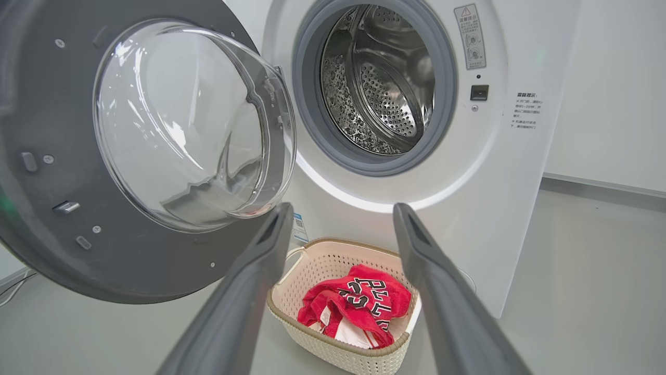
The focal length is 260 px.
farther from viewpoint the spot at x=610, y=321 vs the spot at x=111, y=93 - The spot at x=610, y=321.
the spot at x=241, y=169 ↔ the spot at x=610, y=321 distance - 794mm.
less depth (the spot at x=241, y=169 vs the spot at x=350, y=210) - The spot at x=241, y=169.
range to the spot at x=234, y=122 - 359mm.
